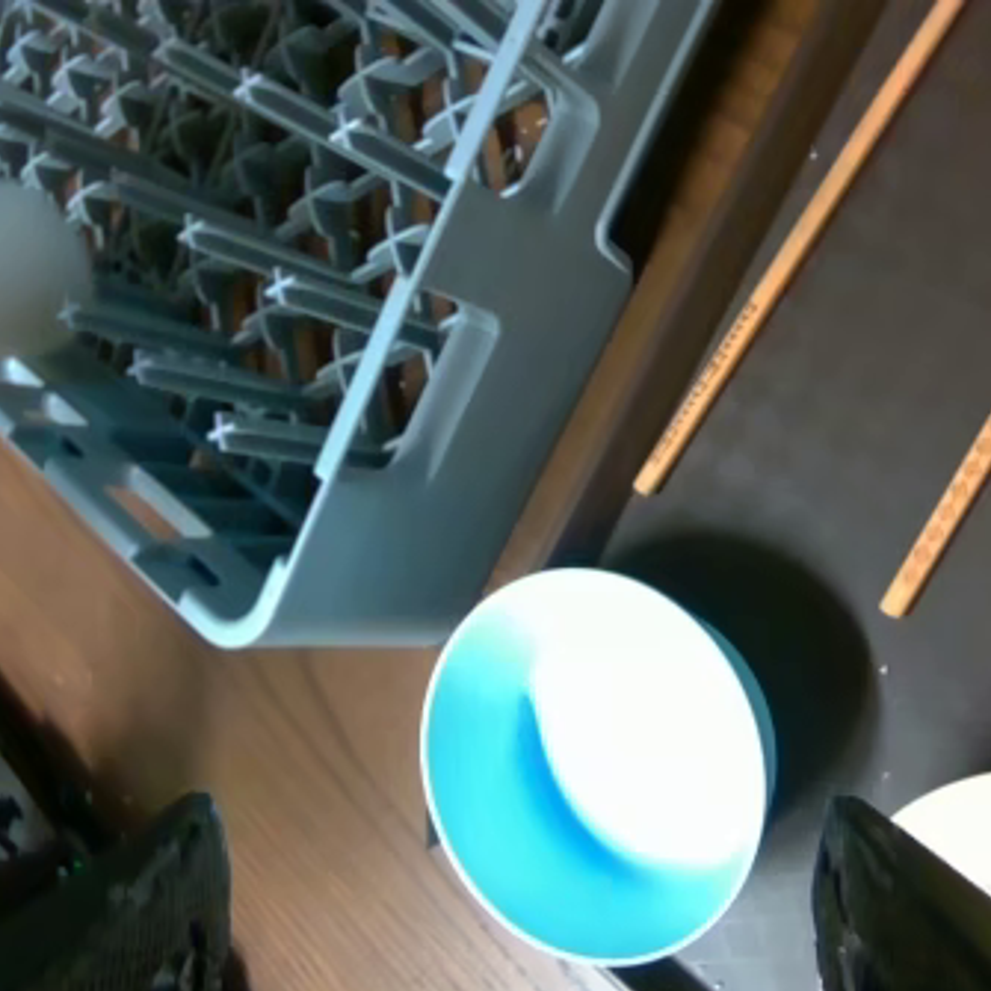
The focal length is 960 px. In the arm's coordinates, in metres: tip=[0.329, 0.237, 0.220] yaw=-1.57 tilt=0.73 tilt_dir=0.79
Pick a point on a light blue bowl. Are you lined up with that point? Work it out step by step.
Light blue bowl: pixel (613, 906)
Going straight down, the gripper lands at: (924, 688)
Gap right in the image ≈ -0.091 m
Gap up in the image ≈ -0.073 m
Image right, in the arm's axes = (cos(yaw), sin(yaw)) = (cos(-1.57), sin(-1.57)) = (0.001, -1.000)
Image up, in the arm's axes = (-sin(yaw), cos(yaw)) = (1.000, 0.001)
Move = gap right · image right + gap up · image up = -0.091 · (0.001, -1.000) + (-0.073) · (1.000, 0.001) = (-0.073, 0.091) m
Goal = tip + move = (0.329, 0.237) + (-0.073, 0.091) = (0.256, 0.328) m
Length of the move = √((-0.073)² + 0.091²) = 0.117 m
Lined up (within 0.02 m)? 0.117 ≥ 0.02, so no
